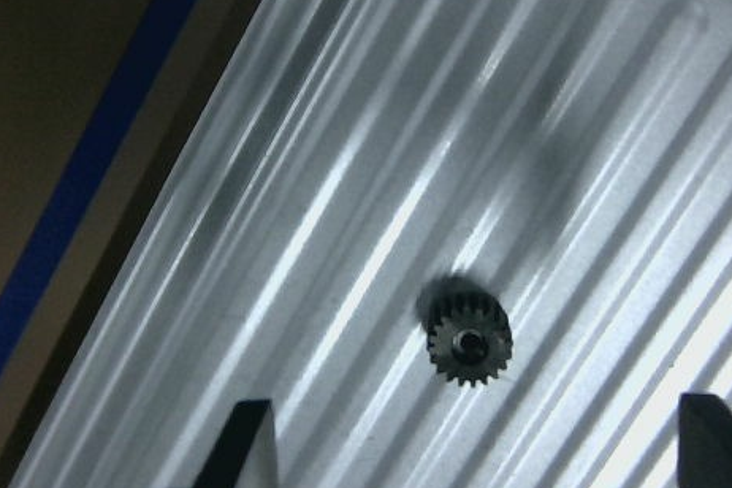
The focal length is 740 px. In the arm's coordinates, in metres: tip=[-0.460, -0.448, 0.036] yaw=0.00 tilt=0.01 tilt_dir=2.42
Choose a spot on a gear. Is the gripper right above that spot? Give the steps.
Gear: at (469, 344)
Going straight down, the gripper lands at: (466, 369)
Gap right in the image ≈ 0.002 m
Gap up in the image ≈ 0.005 m
Image right, in the arm's axes = (cos(yaw), sin(yaw)) = (cos(0.00), sin(0.00)) = (1.000, 0.000)
Image up, in the arm's axes = (-sin(yaw), cos(yaw)) = (0.000, 1.000)
Move = gap right × image right + gap up × image up = 0.002 × (1.000, 0.000) + 0.005 × (0.000, 1.000) = (0.002, 0.005) m
Goal = tip + move = (-0.460, -0.448) + (0.002, 0.005) = (-0.458, -0.443) m
Distance to move = √(0.002² + 0.005²) = 0.005 m
Lined up (within 0.02 m)? 0.005 < 0.02, so yes
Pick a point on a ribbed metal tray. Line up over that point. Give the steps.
Ribbed metal tray: at (550, 61)
Going straight down, the gripper lands at: (466, 369)
Gap right in the image ≈ 0.023 m
Gap up in the image ≈ 0.078 m
Image right, in the arm's axes = (cos(yaw), sin(yaw)) = (cos(0.00), sin(0.00)) = (1.000, 0.000)
Image up, in the arm's axes = (-sin(yaw), cos(yaw)) = (0.000, 1.000)
Move = gap right × image right + gap up × image up = 0.023 × (1.000, 0.000) + 0.078 × (0.000, 1.000) = (0.023, 0.078) m
Goal = tip + move = (-0.460, -0.448) + (0.023, 0.078) = (-0.437, -0.370) m
Distance to move = √(0.023² + 0.078²) = 0.081 m
Lined up to begin with (within 0.02 m)? 0.081 ≥ 0.02, so no
